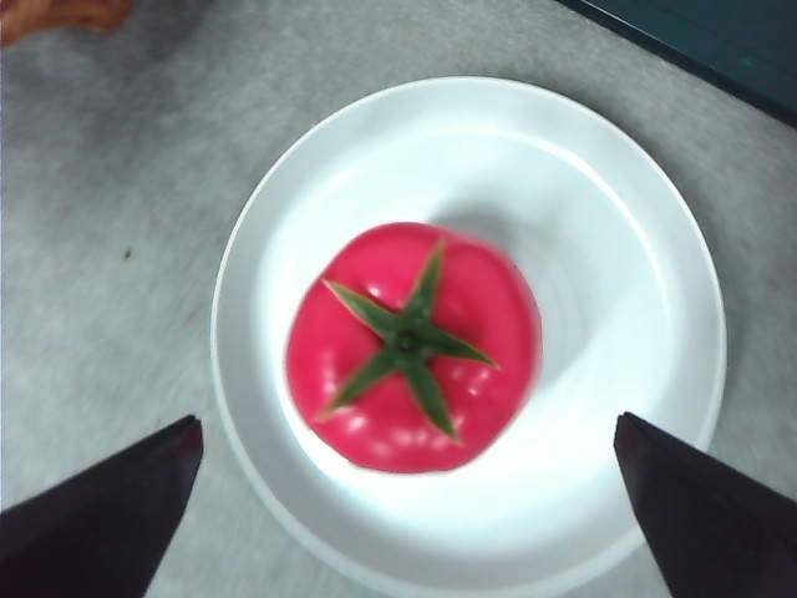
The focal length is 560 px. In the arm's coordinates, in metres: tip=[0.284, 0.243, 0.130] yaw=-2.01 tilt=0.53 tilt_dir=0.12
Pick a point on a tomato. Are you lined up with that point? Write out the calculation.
Tomato: at (414, 358)
Going straight down, the gripper lands at: (439, 416)
Offset right in the picture ≈ -0.007 m
Offset up in the picture ≈ 0.015 m
Picture right, in the arm's axes = (cos(yaw), sin(yaw)) = (cos(-2.01), sin(-2.01)) = (-0.425, -0.905)
Picture up, in the arm's axes = (-sin(yaw), cos(yaw)) = (0.905, -0.425)
Move = offset right × picture right + offset up × picture up = -0.007 × (-0.425, -0.905) + 0.015 × (0.905, -0.425) = (0.017, 0.000) m
Target = tip + move = (0.284, 0.243) + (0.017, 0.000) = (0.301, 0.243) m
Length of the move = √(0.017² + 0.000²) = 0.017 m
Lined up (within 0.02 m)? 0.017 < 0.02, so yes
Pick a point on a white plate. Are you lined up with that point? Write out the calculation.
White plate: at (507, 162)
Going straight down, the gripper lands at: (439, 416)
Offset right in the picture ≈ 0.010 m
Offset up in the picture ≈ 0.087 m
Picture right, in the arm's axes = (cos(yaw), sin(yaw)) = (cos(-2.01), sin(-2.01)) = (-0.425, -0.905)
Picture up, in the arm's axes = (-sin(yaw), cos(yaw)) = (0.905, -0.425)
Move = offset right × picture right + offset up × picture up = 0.010 × (-0.425, -0.905) + 0.087 × (0.905, -0.425) = (0.074, -0.046) m
Target = tip + move = (0.284, 0.243) + (0.074, -0.046) = (0.358, 0.197) m
Length of the move = √(0.074² + (-0.046)²) = 0.087 m
Lined up (within 0.02 m)? 0.087 ≥ 0.02, so no
